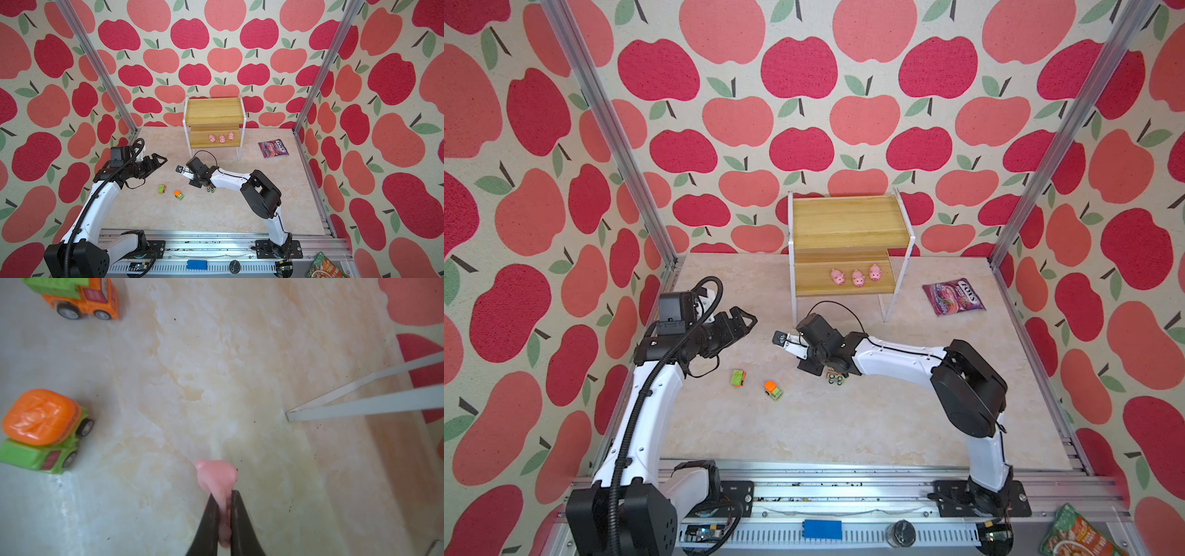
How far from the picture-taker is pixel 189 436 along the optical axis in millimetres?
149

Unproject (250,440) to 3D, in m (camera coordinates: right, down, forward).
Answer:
(0.029, 0.031, 0.171)

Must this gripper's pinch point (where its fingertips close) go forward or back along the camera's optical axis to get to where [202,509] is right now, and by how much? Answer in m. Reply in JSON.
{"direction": "forward", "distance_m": 0.049}

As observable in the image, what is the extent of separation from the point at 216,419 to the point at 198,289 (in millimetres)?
138

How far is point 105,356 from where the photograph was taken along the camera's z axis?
134 millimetres

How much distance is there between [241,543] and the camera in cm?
5.9

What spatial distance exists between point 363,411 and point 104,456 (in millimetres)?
205

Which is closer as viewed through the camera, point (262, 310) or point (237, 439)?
point (237, 439)

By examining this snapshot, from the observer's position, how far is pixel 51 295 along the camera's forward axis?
111 mm

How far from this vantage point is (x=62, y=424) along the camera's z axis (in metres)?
0.093

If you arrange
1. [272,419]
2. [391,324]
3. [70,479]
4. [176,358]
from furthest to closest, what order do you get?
[391,324]
[272,419]
[176,358]
[70,479]

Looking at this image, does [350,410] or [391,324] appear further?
[391,324]

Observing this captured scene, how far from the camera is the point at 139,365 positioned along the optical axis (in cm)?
14.2

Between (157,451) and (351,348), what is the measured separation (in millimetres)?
325

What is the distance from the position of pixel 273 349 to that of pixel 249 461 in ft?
0.443

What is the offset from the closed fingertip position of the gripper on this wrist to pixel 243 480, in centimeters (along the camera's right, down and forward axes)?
(2.1, 1.8, 6.7)

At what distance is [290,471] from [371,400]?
10.6 centimetres

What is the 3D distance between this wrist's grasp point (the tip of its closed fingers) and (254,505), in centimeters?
8.5

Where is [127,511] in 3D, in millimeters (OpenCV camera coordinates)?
(-77, 76, 124)

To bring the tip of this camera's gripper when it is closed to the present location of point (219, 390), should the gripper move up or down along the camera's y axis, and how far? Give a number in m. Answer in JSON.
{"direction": "up", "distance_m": 0.070}

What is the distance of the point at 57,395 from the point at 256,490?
0.176 m

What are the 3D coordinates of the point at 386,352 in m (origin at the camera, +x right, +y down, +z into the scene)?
(0.307, -0.101, 0.294)

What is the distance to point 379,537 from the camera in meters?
0.218

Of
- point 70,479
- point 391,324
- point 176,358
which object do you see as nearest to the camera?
point 70,479

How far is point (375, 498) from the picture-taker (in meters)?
0.226

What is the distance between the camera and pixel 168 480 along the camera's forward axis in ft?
0.450

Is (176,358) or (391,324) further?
(391,324)
